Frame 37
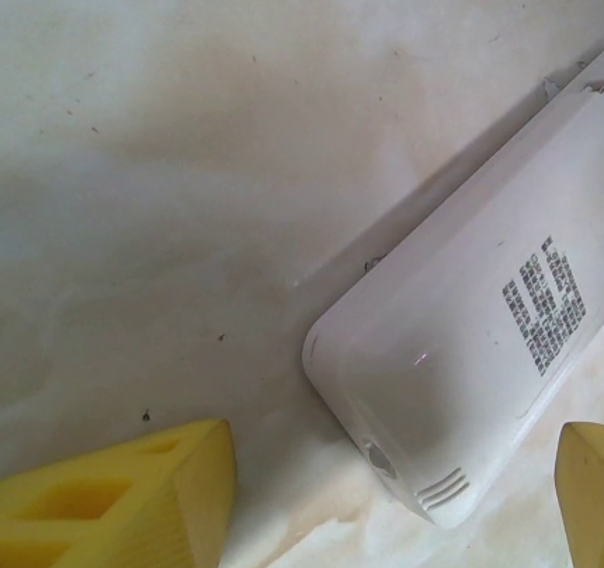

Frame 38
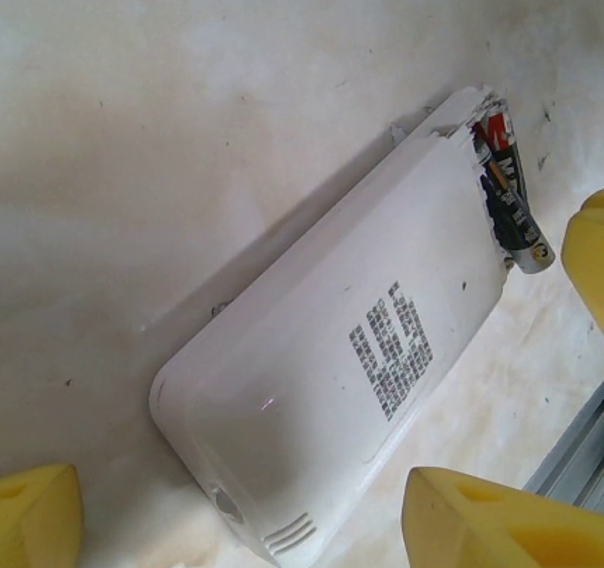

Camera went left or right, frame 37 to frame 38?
Right.
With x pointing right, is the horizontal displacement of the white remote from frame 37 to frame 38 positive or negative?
Negative.
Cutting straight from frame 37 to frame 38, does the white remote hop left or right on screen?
Left.
